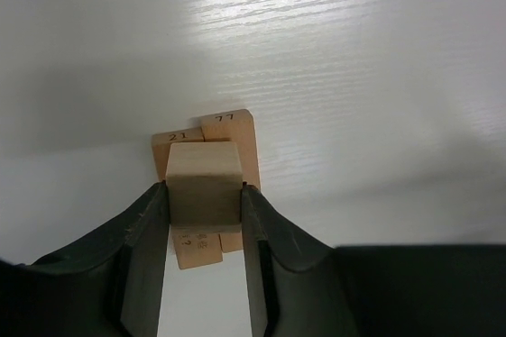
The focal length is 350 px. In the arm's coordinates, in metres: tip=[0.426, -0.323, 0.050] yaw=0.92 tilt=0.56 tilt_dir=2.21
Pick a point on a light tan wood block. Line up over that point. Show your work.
Light tan wood block: pixel (204, 177)
Where the gripper would land: (204, 190)
Error right in the image ≈ -0.001 m
Error up in the image ≈ 0.009 m
Image right, in the arm's axes = (cos(yaw), sin(yaw)) = (cos(0.92), sin(0.92)) = (0.606, 0.796)
Image up, in the arm's axes = (-sin(yaw), cos(yaw)) = (-0.796, 0.606)
Move = error right × image right + error up × image up = -0.001 × (0.606, 0.796) + 0.009 × (-0.796, 0.606) = (-0.008, 0.005) m
New position = tip + move = (0.426, -0.323) + (-0.008, 0.005) = (0.418, -0.318) m
Distance to move = √((-0.008)² + 0.005²) = 0.009 m
Lined up before moving (within 0.02 m)? 0.009 < 0.02, so yes
